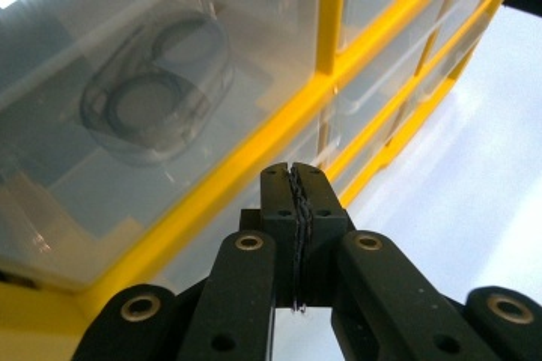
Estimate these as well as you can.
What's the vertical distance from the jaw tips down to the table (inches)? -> 8.2 in
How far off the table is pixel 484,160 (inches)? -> 0.0 in
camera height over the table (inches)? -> 12.3 in
